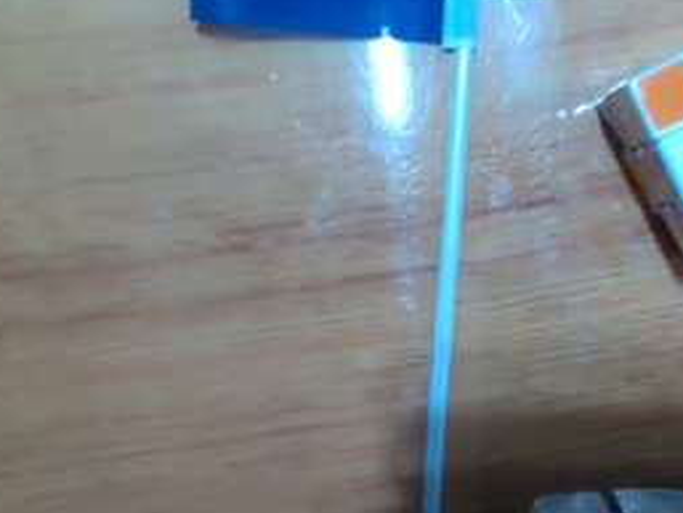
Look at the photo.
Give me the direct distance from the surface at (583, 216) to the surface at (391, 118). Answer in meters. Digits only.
0.067
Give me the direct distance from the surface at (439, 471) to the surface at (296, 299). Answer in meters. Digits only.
0.071
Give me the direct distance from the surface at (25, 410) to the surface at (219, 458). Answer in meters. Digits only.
0.063
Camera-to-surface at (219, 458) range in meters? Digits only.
0.383
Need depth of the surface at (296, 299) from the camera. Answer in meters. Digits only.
0.379
